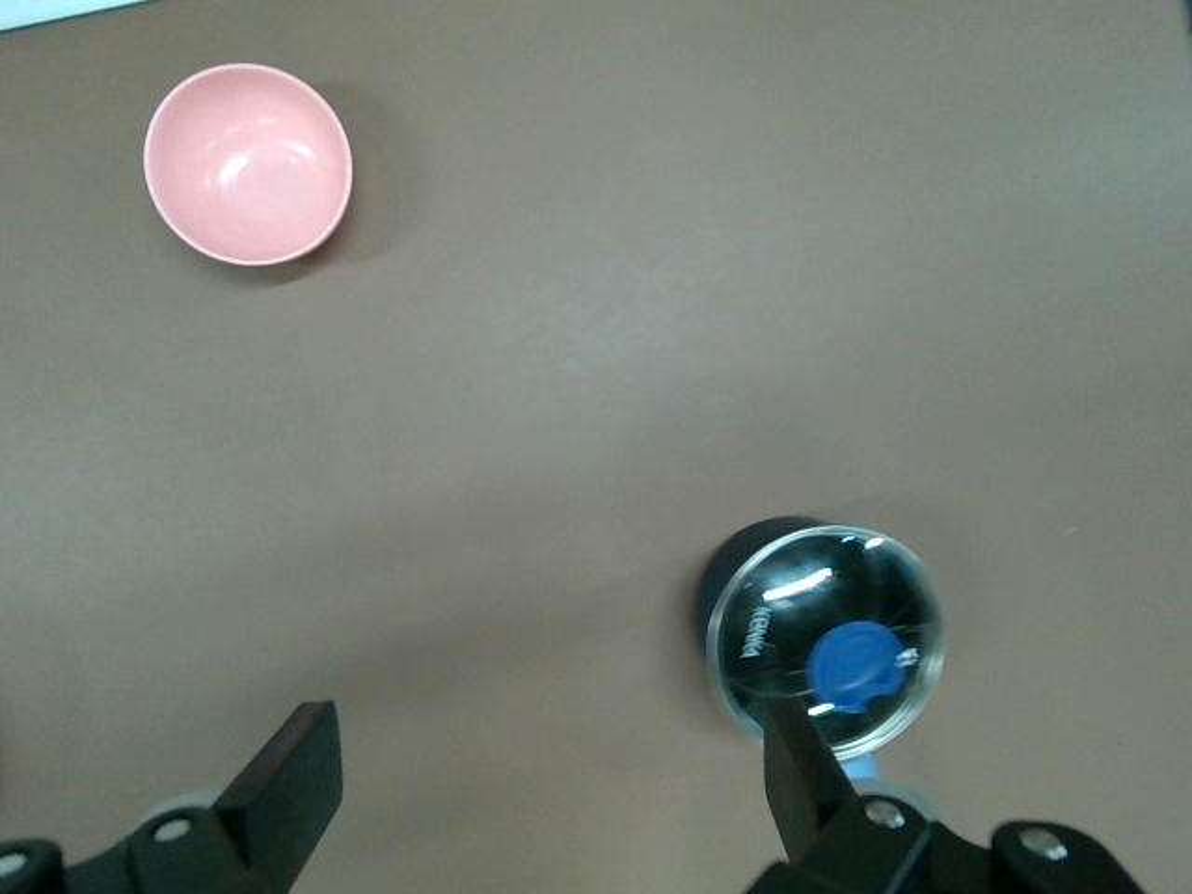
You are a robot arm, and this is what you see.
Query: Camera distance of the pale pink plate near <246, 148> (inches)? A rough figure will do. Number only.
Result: 21
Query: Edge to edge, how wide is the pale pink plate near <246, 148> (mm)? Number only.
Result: 138
